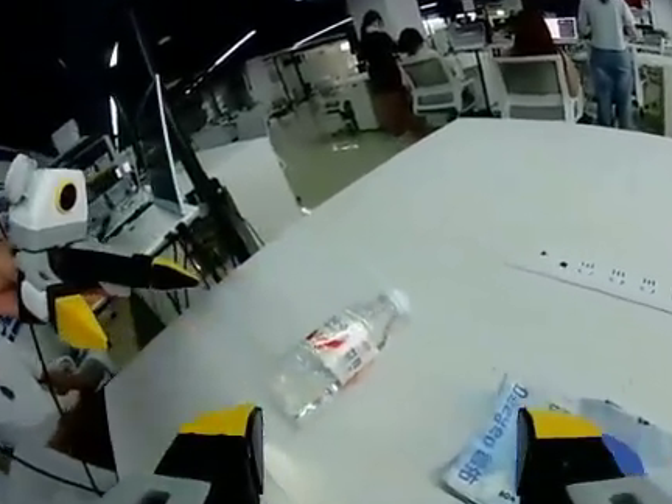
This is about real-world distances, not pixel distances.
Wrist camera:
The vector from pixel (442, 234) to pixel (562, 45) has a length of 304 centimeters.
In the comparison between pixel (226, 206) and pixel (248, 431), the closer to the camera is pixel (248, 431).
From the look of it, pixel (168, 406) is 38 centimeters from the camera.
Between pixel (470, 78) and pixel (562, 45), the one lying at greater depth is pixel (470, 78).
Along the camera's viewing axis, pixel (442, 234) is 47 centimeters out.
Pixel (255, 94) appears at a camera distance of 476 centimeters.
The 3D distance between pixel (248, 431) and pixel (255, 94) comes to 550 centimeters.
